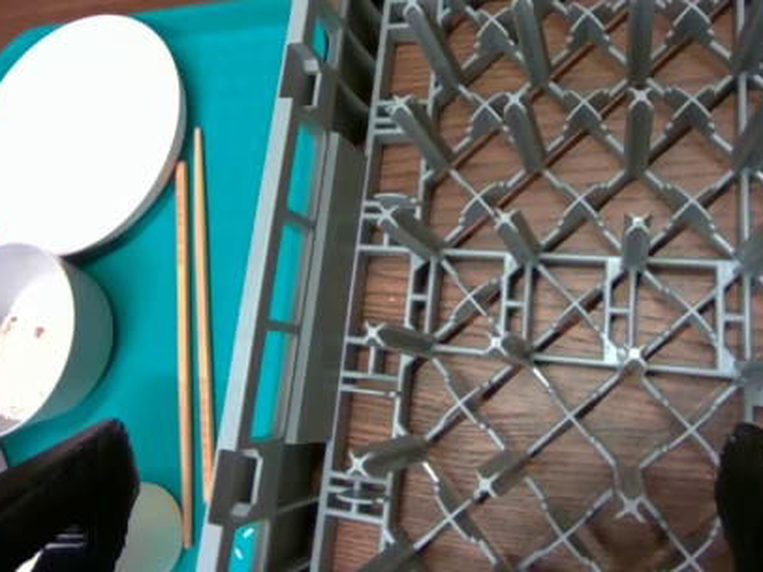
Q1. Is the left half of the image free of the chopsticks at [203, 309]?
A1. no

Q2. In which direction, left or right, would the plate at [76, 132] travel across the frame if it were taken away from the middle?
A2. left

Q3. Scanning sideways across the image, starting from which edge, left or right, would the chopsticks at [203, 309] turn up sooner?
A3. left

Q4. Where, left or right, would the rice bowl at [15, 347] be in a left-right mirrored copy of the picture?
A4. right

